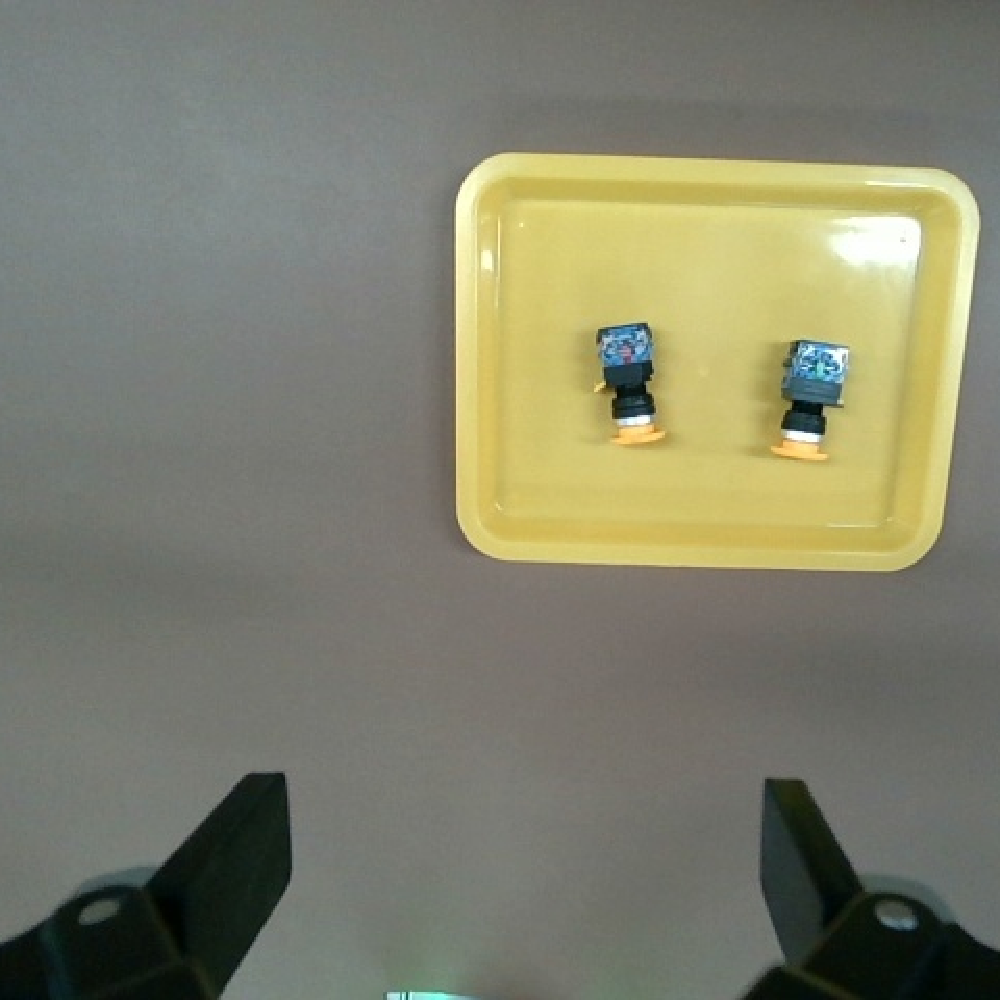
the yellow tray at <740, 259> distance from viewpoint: 54 cm.
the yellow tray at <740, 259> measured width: 33 cm.
